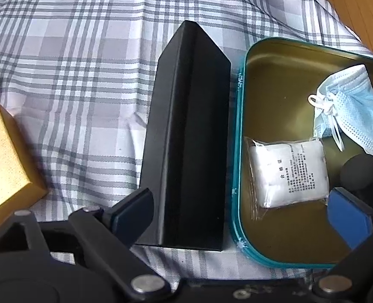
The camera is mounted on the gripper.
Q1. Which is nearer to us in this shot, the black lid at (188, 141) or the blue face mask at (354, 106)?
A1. The black lid sits closer.

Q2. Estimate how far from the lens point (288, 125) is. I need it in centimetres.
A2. I'd say 27.4 cm.

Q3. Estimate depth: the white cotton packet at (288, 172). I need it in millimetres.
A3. Estimated at 231 mm.

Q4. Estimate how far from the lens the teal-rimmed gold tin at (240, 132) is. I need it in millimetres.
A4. 237 mm.

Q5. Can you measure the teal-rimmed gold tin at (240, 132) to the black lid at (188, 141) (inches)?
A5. Somewhere around 2.0 in.

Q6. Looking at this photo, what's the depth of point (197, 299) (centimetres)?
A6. It's about 6.1 cm away.

